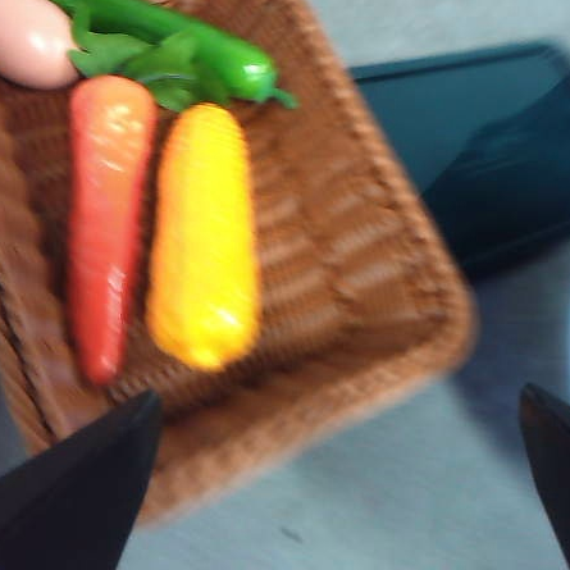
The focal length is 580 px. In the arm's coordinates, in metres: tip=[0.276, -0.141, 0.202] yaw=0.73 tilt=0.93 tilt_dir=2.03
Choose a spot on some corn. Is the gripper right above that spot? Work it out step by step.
Corn: at (203, 251)
Where the gripper would land: (216, 513)
Gap right in the image ≈ -0.027 m
Gap up in the image ≈ 0.098 m
Image right, in the arm's axes = (cos(yaw), sin(yaw)) = (cos(0.73), sin(0.73)) = (0.745, 0.667)
Image up, in the arm's axes = (-sin(yaw), cos(yaw)) = (-0.667, 0.745)
Move = gap right * image right + gap up * image up = -0.027 * (0.745, 0.667) + 0.098 * (-0.667, 0.745) = (-0.085, 0.055) m
Goal = tip + move = (0.276, -0.141) + (-0.085, 0.055) = (0.191, -0.086) m
Length of the move = sqrt((-0.085)^2 + 0.055^2) = 0.101 m
Lined up (within 0.02 m)? 0.101 >= 0.02, so no
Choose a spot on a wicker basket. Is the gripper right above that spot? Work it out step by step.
Wicker basket: at (346, 276)
Where the gripper would land: (216, 513)
Gap right in the image ≈ 0.054 m
Gap up in the image ≈ 0.119 m
Image right, in the arm's axes = (cos(yaw), sin(yaw)) = (cos(0.73), sin(0.73)) = (0.745, 0.667)
Image up, in the arm's axes = (-sin(yaw), cos(yaw)) = (-0.667, 0.745)
Move = gap right * image right + gap up * image up = 0.054 * (0.745, 0.667) + 0.119 * (-0.667, 0.745) = (-0.039, 0.125) m
Goal = tip + move = (0.276, -0.141) + (-0.039, 0.125) = (0.237, -0.016) m
Length of the move = sqrt((-0.039)^2 + 0.125^2) = 0.131 m
Lined up (within 0.02 m)? 0.131 >= 0.02, so no
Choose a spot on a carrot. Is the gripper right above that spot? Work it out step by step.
Carrot: at (105, 211)
Where the gripper would land: (216, 513)
Gap right in the image ≈ -0.070 m
Gap up in the image ≈ 0.117 m
Image right, in the arm's axes = (cos(yaw), sin(yaw)) = (cos(0.73), sin(0.73)) = (0.745, 0.667)
Image up, in the arm's axes = (-sin(yaw), cos(yaw)) = (-0.667, 0.745)
Move = gap right * image right + gap up * image up = -0.070 * (0.745, 0.667) + 0.117 * (-0.667, 0.745) = (-0.130, 0.040) m
Goal = tip + move = (0.276, -0.141) + (-0.130, 0.040) = (0.146, -0.101) m
Length of the move = sqrt((-0.130)^2 + 0.040^2) = 0.136 m
Lined up (within 0.02 m)? 0.136 >= 0.02, so no
